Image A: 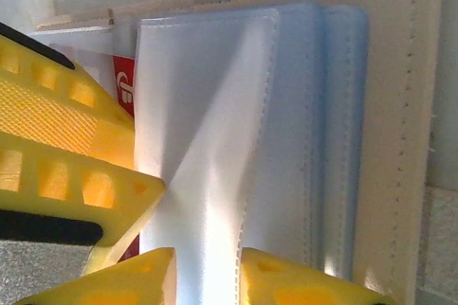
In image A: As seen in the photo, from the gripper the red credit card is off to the left.
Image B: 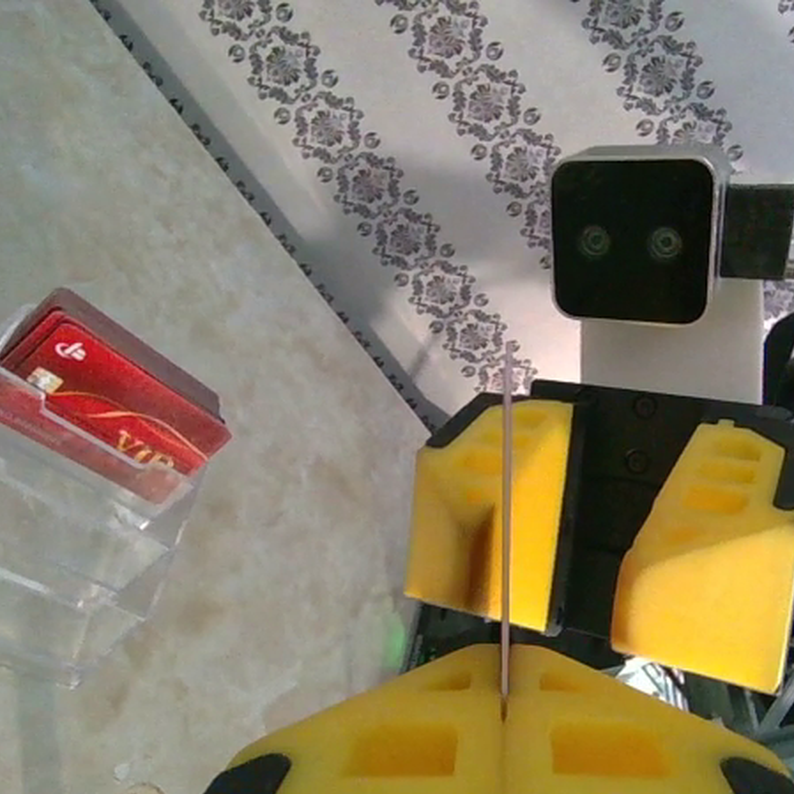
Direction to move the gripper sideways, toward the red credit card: left.
